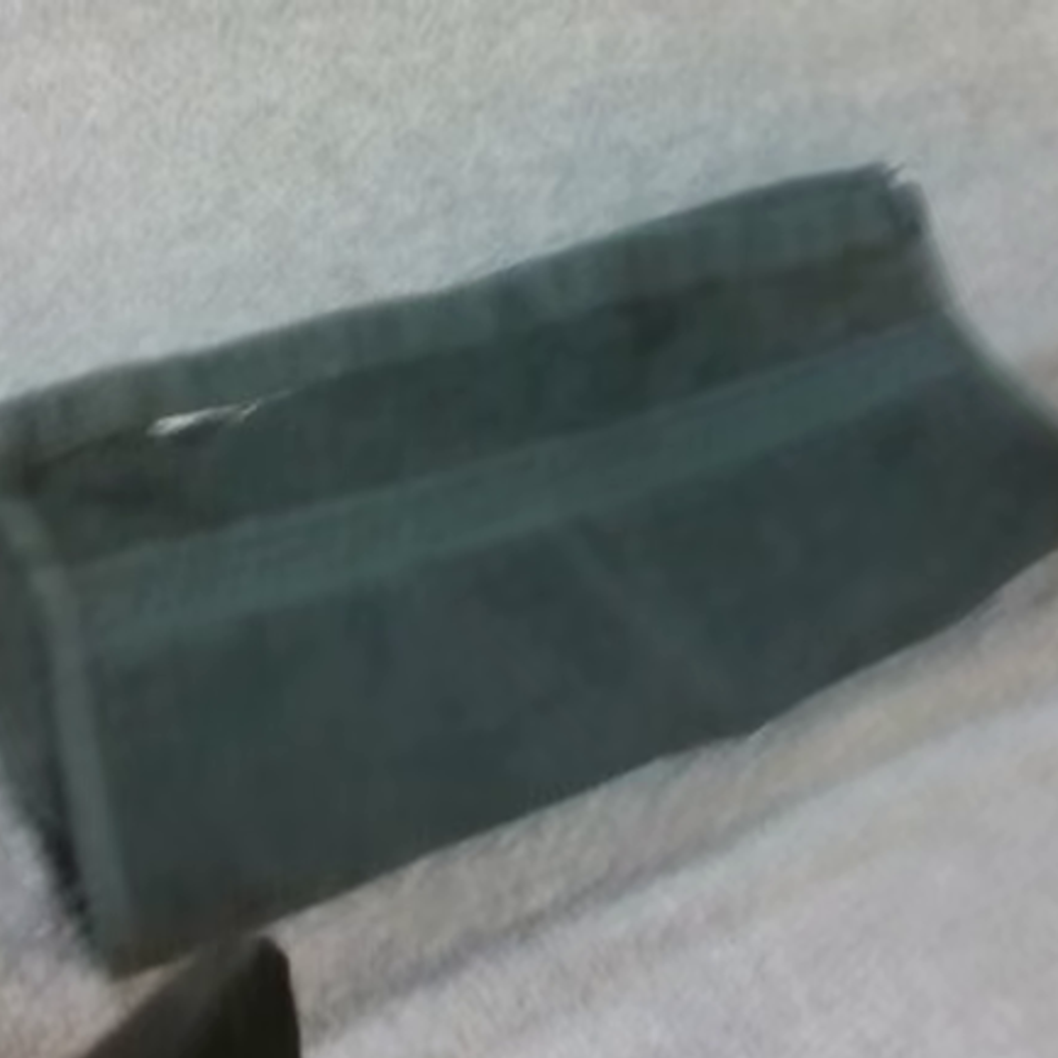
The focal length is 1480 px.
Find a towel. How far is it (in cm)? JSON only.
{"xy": [514, 563], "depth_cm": 38.5}
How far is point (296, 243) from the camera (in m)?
0.38
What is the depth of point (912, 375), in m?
0.45
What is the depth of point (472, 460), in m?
0.39
